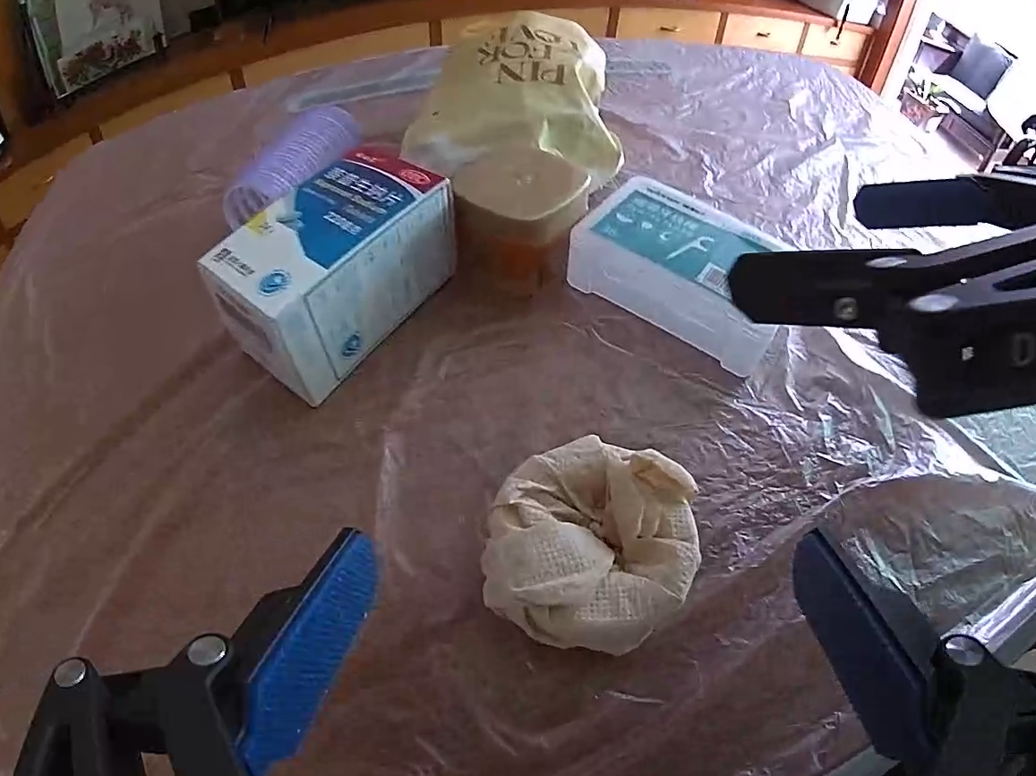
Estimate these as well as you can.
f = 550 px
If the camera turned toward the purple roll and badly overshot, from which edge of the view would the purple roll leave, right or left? right
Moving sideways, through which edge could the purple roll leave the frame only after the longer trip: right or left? right
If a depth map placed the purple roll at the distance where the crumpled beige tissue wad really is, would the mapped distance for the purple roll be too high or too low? too low
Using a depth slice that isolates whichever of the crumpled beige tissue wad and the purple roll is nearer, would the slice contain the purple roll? no
